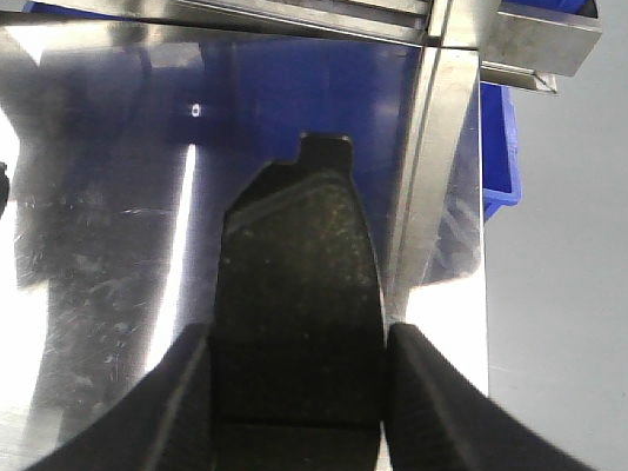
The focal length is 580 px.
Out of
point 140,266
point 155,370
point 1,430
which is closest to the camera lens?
point 155,370

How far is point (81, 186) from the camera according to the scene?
49.9 cm

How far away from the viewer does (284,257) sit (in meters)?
0.110

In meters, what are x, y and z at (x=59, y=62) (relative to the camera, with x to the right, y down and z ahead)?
(-0.259, -0.176, 0.588)

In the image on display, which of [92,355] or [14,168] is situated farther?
[14,168]

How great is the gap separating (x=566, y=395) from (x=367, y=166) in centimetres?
97.6

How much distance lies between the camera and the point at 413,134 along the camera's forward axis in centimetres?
54.7

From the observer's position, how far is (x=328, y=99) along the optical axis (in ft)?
1.879

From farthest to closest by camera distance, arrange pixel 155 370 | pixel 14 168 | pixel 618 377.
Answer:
1. pixel 618 377
2. pixel 14 168
3. pixel 155 370

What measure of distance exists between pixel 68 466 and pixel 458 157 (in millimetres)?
497

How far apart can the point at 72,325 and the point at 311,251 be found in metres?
0.367

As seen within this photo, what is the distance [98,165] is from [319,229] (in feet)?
1.479

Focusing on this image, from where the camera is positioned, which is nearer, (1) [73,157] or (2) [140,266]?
(2) [140,266]

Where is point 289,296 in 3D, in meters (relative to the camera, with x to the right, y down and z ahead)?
(-0.005, 0.012, 0.110)

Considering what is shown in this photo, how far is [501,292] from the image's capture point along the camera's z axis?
1.343m

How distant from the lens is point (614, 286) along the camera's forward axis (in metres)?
1.421

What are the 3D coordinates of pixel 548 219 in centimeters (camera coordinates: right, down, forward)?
(60.4, -4.1, 152.4)

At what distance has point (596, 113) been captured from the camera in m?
1.769

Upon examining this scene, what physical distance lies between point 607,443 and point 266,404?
131.9 cm

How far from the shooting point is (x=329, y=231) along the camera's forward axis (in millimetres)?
110

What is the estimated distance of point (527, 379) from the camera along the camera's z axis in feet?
4.221

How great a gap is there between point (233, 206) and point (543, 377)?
1322 mm

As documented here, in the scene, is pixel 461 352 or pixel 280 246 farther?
pixel 461 352
